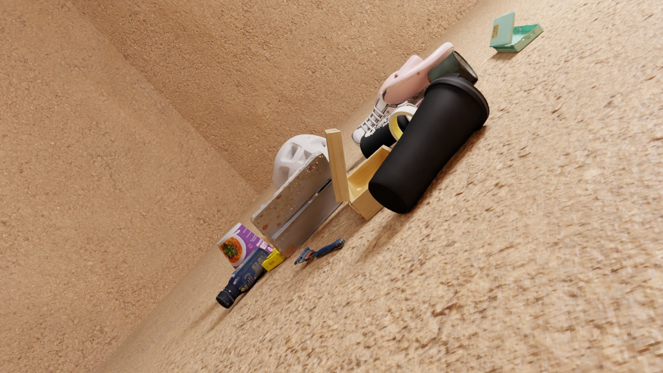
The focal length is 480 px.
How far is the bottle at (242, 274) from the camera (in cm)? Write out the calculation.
Edges: (267, 252), (219, 303)
Physical span across the line of sight ≈ 16.6 cm
Span in pixels = √((267 − 219)² + (303 − 252)²) = 70 px
Distance = focal length × physical span / span in pixels = 480 × 16.6 / 70 = 113.8 cm
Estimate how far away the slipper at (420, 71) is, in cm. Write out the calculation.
Edges: (381, 95), (453, 50)
Physical span across the line of sight ≈ 20.2 cm
Span in pixels = √((453 − 381)² + (95 − 50)²) = 85 px
Distance = focal length × physical span / span in pixels = 480 × 20.2 / 85 = 114.1 cm
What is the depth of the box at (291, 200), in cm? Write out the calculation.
Edges: (258, 229), (327, 160)
Physical span across the line of sight ≈ 21.9 cm
Span in pixels = √((327 − 258)² + (229 − 160)²) = 98 px
Distance = focal length × physical span / span in pixels = 480 × 21.9 / 98 = 107.3 cm
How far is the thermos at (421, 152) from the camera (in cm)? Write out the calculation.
Edges: (473, 85), (376, 200)
Physical span across the line of sight ≈ 22.9 cm
Span in pixels = √((473 − 376)² + (200 − 85)²) = 150 px
Distance = focal length × physical span / span in pixels = 480 × 22.9 / 150 = 73.3 cm
